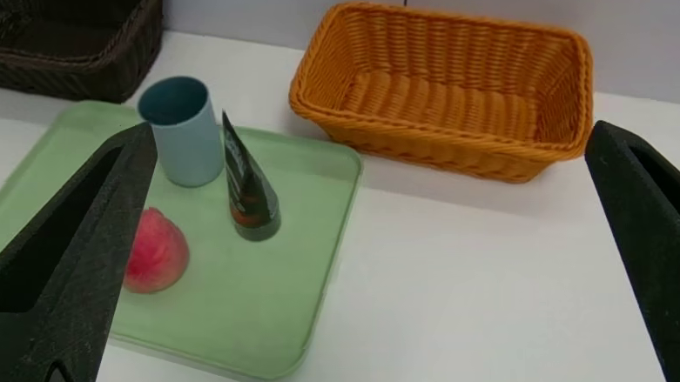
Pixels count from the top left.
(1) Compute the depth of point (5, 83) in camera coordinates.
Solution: 27.4 in
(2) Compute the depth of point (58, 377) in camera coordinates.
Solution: 3.0 in
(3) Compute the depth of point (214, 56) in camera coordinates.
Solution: 29.2 in
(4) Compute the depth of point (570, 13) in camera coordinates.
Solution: 24.1 in
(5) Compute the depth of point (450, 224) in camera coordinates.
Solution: 22.7 in
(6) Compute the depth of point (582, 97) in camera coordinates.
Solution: 21.6 in
